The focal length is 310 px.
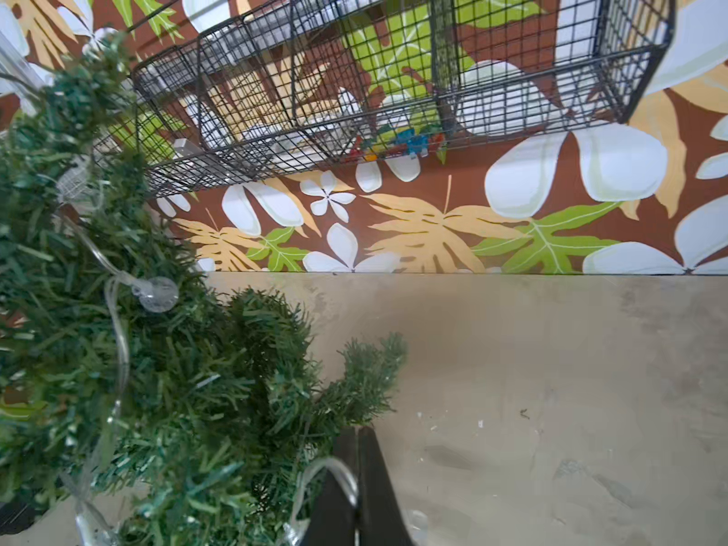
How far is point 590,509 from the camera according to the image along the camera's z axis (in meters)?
0.293

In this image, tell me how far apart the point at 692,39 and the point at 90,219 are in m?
0.469

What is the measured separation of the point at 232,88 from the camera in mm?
423

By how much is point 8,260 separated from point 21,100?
0.702 meters

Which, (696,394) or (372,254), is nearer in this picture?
(696,394)

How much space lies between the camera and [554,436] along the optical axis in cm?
33.8

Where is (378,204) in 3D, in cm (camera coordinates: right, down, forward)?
(2.3, -10.6, 50.6)

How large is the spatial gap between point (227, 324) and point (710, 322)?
1.693ft

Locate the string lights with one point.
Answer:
(121, 331)

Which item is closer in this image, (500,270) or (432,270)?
(500,270)

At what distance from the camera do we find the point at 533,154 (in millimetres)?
385

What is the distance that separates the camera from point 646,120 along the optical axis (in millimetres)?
330

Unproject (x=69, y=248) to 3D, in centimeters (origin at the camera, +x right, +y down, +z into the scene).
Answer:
(-12.0, -0.9, 12.0)

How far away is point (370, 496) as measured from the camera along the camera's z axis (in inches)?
2.66

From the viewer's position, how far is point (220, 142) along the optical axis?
49.9 cm

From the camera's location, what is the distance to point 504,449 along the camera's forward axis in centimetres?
34.3

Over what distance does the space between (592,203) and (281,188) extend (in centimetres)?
46.6
